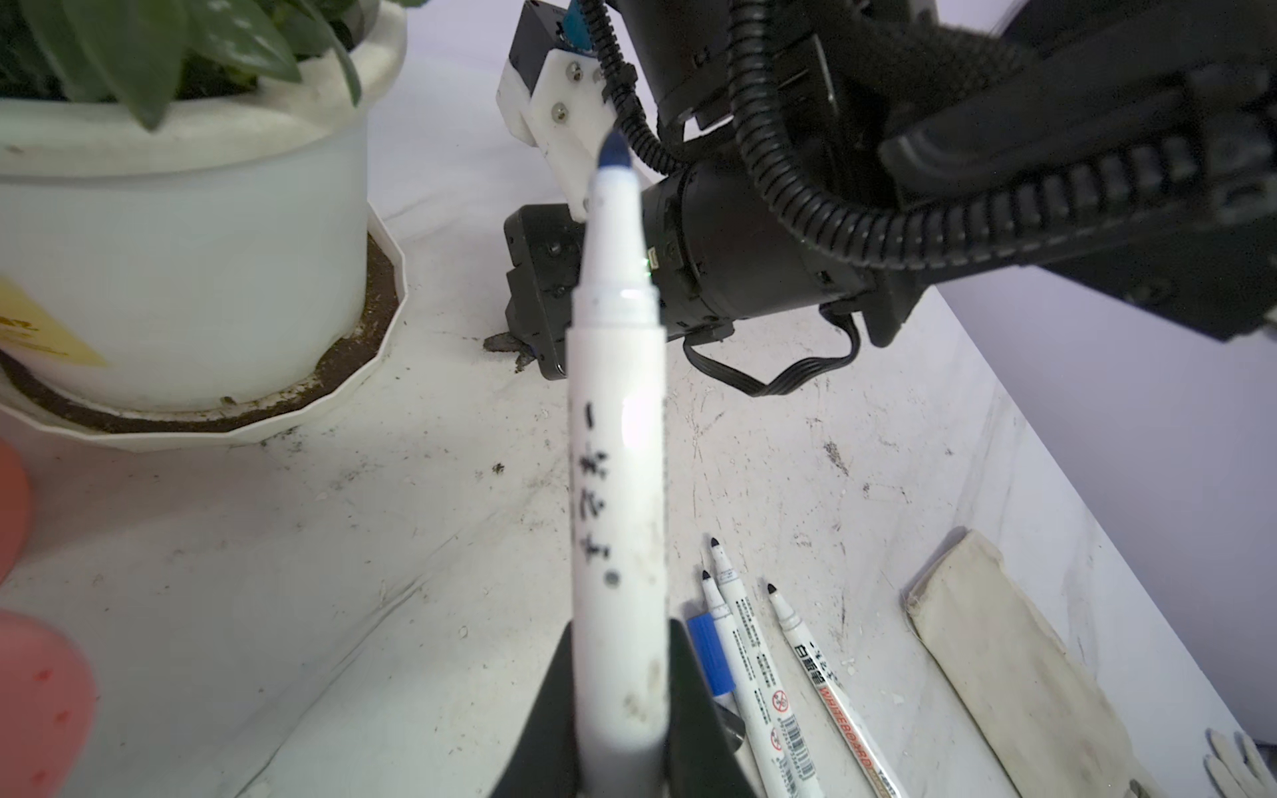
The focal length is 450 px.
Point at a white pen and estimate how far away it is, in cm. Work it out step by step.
Pixel: (614, 334)
Edge pixels: (571, 465), (664, 464)
Size in the image = √((664 − 571)² + (465 − 464)²) = 93 px
Actual size ≈ 1.3 cm
Distance from the camera = focal length × actual size / size in the image = 450 × 1.3 / 93 = 6.3 cm
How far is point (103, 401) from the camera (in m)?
0.174
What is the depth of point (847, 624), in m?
0.282
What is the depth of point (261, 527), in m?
0.184
